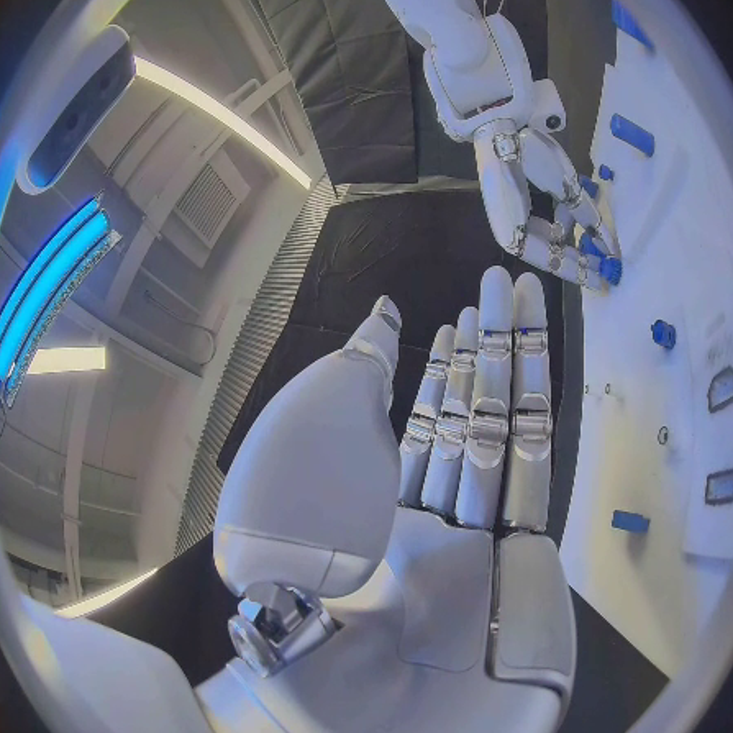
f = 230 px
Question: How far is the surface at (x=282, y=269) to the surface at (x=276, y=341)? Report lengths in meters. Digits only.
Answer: 0.58

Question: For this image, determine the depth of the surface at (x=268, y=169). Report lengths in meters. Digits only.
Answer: 2.02

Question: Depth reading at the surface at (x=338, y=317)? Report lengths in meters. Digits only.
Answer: 1.04

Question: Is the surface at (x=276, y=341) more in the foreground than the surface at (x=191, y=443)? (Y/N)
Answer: Y

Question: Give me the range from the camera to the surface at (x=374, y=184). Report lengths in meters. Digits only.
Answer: 1.27

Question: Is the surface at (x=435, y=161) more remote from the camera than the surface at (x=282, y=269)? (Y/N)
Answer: N

